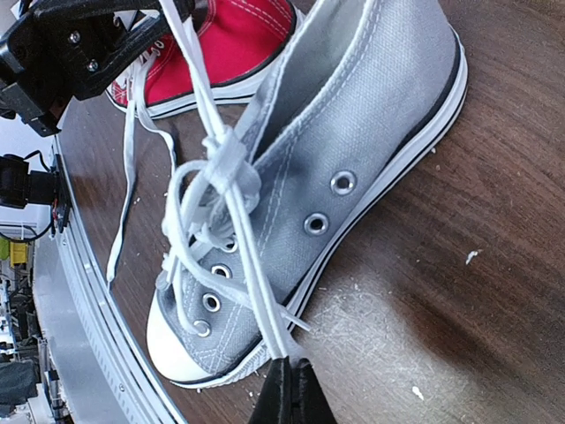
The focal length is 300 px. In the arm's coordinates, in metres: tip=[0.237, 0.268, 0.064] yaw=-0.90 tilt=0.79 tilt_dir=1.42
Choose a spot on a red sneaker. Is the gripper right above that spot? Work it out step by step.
Red sneaker: pixel (244, 34)
Where the gripper would land: (354, 333)
Gap right in the image ≈ -0.026 m
Gap up in the image ≈ 0.144 m
Image right, in the arm's axes = (cos(yaw), sin(yaw)) = (cos(-0.90), sin(-0.90)) = (0.622, -0.783)
Image up, in the arm's axes = (-sin(yaw), cos(yaw)) = (0.783, 0.622)
Move = gap right * image right + gap up * image up = -0.026 * (0.622, -0.783) + 0.144 * (0.783, 0.622) = (0.097, 0.110) m
Target = tip + move = (0.237, 0.268) + (0.097, 0.110) = (0.334, 0.378) m
Length of the move = sqrt(0.097^2 + 0.110^2) = 0.147 m
Lined up (within 0.02 m)? 0.147 >= 0.02, so no
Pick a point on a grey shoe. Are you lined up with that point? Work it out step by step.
Grey shoe: pixel (365, 88)
Where the gripper would land: (354, 333)
Gap right in the image ≈ 0.032 m
Gap up in the image ≈ 0.090 m
Image right, in the arm's axes = (cos(yaw), sin(yaw)) = (cos(-0.90), sin(-0.90)) = (0.622, -0.783)
Image up, in the arm's axes = (-sin(yaw), cos(yaw)) = (0.783, 0.622)
Move = gap right * image right + gap up * image up = 0.032 * (0.622, -0.783) + 0.090 * (0.783, 0.622) = (0.090, 0.031) m
Target = tip + move = (0.237, 0.268) + (0.090, 0.031) = (0.327, 0.299) m
Length of the move = sqrt(0.090^2 + 0.031^2) = 0.095 m
Lined up (within 0.02 m)? 0.095 >= 0.02, so no
